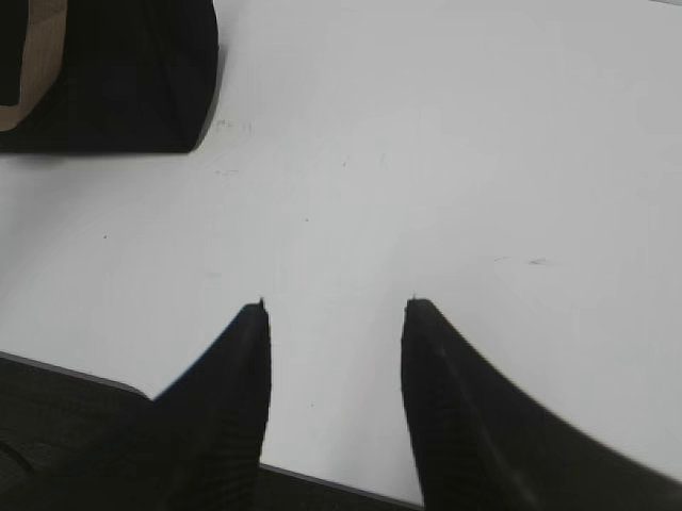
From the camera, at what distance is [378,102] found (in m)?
0.42

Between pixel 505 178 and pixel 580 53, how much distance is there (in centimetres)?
15.3

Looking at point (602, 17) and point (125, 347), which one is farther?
point (602, 17)

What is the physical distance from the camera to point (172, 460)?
0.06m

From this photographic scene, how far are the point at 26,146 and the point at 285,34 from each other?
0.23m

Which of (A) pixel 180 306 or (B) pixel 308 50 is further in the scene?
(B) pixel 308 50

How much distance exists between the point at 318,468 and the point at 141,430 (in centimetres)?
23.0

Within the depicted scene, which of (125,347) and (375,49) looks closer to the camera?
(125,347)

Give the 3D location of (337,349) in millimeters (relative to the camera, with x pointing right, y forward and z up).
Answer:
(-4, 312, -68)

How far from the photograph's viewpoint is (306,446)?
284mm

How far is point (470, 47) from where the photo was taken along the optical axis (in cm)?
44.5

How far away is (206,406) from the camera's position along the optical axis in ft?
0.25

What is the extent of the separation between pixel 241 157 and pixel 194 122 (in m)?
0.05

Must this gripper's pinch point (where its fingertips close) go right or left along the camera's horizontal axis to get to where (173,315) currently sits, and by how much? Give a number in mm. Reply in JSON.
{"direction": "left", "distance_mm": 108}

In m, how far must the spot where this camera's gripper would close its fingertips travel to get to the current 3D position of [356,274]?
0.22

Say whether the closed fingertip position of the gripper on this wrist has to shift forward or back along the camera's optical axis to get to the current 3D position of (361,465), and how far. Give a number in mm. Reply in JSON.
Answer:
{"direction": "forward", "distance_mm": 158}

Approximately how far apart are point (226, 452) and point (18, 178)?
0.41 metres

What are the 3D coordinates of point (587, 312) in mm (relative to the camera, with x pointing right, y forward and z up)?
(147, 318, -46)

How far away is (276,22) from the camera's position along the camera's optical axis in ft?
1.60

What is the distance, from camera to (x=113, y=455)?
6.5 centimetres

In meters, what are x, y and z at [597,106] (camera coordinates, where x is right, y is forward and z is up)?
(0.195, 0.406, 0.099)

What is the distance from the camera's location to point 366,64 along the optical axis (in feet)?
1.45

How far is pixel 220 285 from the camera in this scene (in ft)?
1.14

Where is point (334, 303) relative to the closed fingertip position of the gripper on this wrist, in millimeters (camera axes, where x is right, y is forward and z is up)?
(-5, 207, -17)

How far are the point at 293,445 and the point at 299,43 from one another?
1.118ft
